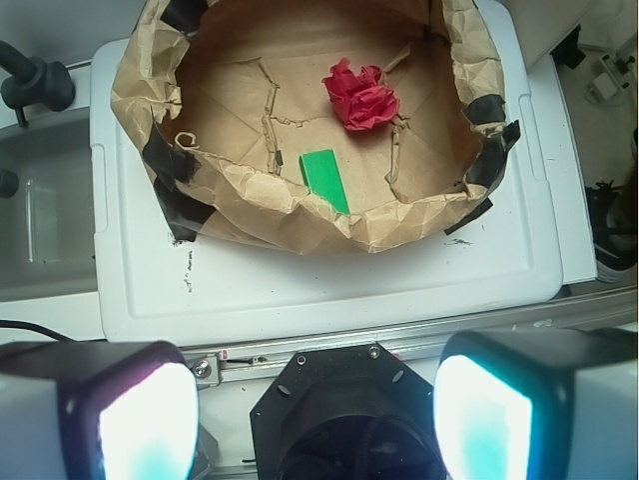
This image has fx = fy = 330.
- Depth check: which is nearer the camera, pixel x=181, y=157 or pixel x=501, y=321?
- pixel x=181, y=157
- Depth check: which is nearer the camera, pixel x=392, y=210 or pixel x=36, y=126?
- pixel x=392, y=210
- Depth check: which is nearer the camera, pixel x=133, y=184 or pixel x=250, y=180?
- pixel x=250, y=180
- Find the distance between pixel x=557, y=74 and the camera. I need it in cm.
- ~29.0 cm
